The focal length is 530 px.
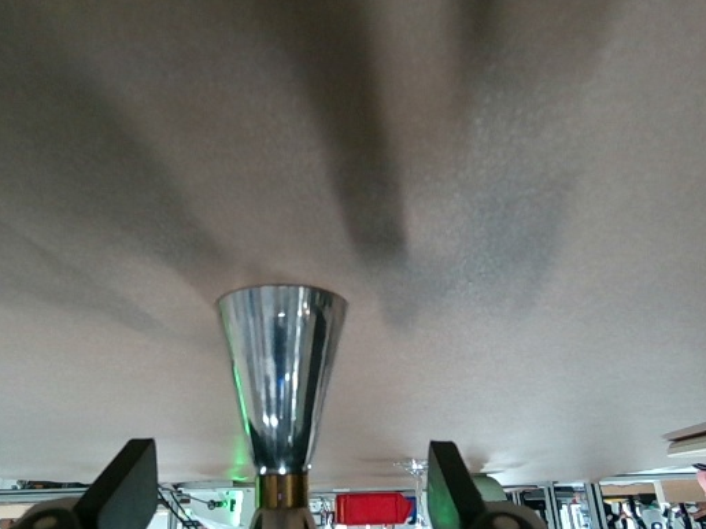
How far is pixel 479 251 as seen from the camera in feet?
0.431

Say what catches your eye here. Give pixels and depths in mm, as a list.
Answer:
- shiny metal measuring cup [281, 374]: 149 mm

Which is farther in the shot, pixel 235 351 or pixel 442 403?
pixel 442 403

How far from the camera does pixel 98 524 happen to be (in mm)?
112

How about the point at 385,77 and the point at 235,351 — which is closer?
the point at 385,77

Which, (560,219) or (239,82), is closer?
(239,82)

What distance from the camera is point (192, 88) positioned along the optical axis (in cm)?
7.7

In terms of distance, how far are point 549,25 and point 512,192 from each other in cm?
4.1

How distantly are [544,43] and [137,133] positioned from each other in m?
0.062

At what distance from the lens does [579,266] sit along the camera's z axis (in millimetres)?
144

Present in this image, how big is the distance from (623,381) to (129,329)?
0.826ft

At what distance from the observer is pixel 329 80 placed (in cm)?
7.7

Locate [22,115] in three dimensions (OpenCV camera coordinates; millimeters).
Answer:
(-51, -23, 79)

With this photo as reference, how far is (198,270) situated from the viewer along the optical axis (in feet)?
0.437

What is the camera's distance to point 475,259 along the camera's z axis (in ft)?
0.445

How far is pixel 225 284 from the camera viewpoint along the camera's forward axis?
14.3cm

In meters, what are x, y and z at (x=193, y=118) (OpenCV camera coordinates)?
(-0.025, -0.023, 0.082)

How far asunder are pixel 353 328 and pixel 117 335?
0.266 feet
